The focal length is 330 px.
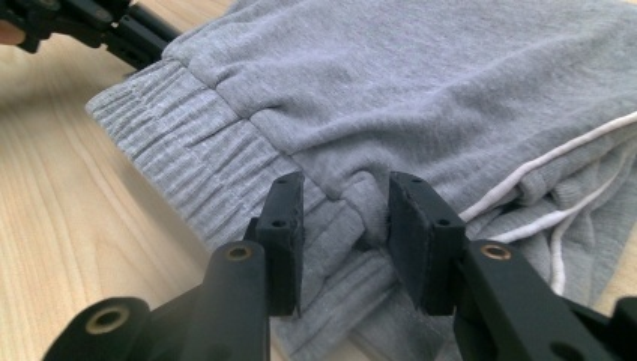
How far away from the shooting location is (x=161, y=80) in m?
0.15

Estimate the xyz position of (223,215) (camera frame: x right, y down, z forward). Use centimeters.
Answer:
(-3.0, 1.1, 10.3)

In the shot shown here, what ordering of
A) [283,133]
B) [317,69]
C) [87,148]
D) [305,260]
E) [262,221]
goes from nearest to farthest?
1. [262,221]
2. [305,260]
3. [283,133]
4. [317,69]
5. [87,148]

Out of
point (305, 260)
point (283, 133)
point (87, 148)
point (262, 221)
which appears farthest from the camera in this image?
point (87, 148)

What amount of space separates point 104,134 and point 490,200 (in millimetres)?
202

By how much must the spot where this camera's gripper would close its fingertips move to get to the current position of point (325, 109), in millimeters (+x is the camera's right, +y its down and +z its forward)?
(-6, -33, 12)

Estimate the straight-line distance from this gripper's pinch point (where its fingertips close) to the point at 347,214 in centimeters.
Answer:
1.4

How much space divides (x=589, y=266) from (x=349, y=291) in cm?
6.9

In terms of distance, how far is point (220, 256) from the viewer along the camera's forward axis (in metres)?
0.06

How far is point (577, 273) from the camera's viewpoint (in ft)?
0.30

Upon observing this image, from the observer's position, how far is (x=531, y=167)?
0.09 m

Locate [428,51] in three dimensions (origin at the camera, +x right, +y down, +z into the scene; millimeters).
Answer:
(48, -56, 142)

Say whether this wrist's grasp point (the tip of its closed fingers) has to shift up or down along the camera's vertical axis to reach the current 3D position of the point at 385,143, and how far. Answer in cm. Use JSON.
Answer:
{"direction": "up", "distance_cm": 1.9}

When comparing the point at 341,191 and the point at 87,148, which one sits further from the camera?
the point at 87,148

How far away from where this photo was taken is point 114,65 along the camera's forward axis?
0.753 ft

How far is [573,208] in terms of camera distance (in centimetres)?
9.4

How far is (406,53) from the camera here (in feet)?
0.47

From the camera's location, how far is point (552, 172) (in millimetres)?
93

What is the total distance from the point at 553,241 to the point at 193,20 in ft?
0.87

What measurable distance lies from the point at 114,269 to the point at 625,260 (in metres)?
0.18

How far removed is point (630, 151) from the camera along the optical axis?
0.10 meters

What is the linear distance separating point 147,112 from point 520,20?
0.549 feet

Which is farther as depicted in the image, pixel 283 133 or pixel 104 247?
pixel 104 247

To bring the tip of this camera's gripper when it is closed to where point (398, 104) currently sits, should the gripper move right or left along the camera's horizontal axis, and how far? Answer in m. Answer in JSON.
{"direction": "right", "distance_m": 0.020}

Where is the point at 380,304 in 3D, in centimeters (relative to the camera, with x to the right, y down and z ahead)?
(1.8, 3.6, 9.4)

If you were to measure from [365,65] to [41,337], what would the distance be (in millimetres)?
172

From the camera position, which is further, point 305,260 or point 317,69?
point 317,69
